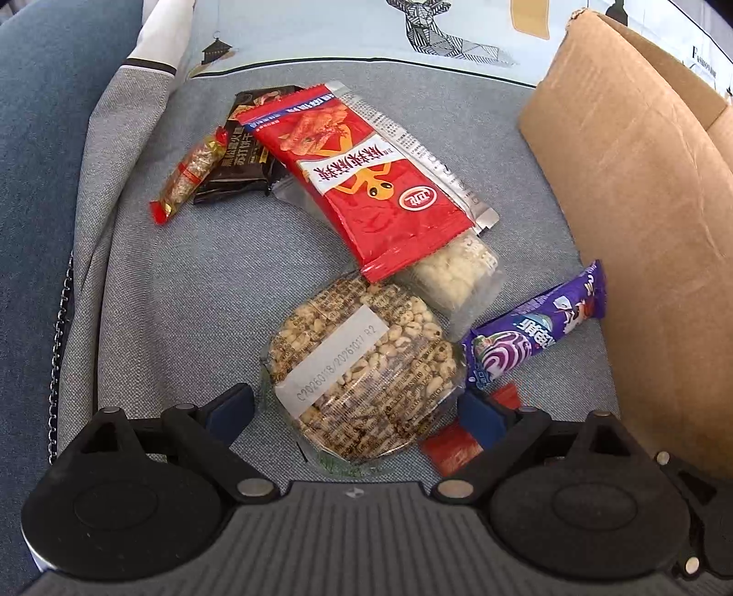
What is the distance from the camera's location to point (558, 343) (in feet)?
0.58

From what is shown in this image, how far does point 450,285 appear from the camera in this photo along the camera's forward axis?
15.7 centimetres

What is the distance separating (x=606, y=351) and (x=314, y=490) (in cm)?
20.5

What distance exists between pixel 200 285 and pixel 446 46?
0.34m

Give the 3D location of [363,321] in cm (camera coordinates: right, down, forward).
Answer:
(0.2, 0.6, 13.5)

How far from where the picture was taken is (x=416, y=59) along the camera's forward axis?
255mm

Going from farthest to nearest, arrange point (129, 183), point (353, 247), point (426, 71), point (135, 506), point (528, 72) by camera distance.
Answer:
point (528, 72), point (426, 71), point (129, 183), point (353, 247), point (135, 506)

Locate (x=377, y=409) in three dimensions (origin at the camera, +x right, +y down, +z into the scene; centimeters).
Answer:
(0.7, 3.9, 12.5)

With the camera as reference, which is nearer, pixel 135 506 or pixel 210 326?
pixel 135 506

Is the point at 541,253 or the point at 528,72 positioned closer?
the point at 541,253

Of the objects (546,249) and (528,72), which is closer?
(546,249)

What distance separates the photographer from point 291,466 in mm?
144

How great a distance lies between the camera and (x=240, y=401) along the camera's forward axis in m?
0.12

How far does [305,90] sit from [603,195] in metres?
0.20

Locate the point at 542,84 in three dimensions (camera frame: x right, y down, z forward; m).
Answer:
(0.141, -0.170, 0.191)

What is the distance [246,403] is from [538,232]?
20.1cm

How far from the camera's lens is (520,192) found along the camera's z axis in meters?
0.21

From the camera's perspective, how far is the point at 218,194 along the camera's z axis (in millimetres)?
187

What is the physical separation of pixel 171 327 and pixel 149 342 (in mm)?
17

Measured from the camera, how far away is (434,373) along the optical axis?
12.8 cm

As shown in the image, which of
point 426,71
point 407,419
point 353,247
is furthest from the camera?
point 426,71

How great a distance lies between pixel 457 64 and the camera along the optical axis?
0.856 feet

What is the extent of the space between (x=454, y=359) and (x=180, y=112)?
27.5 centimetres
